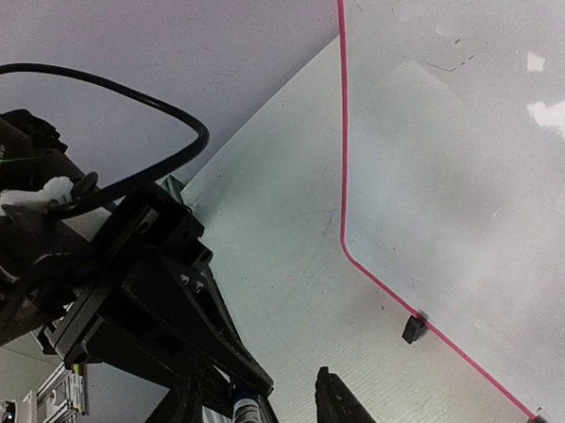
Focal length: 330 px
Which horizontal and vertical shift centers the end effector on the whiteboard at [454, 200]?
141 millimeters right, 14 millimeters up

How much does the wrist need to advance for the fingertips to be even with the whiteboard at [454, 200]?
approx. 130 millimeters

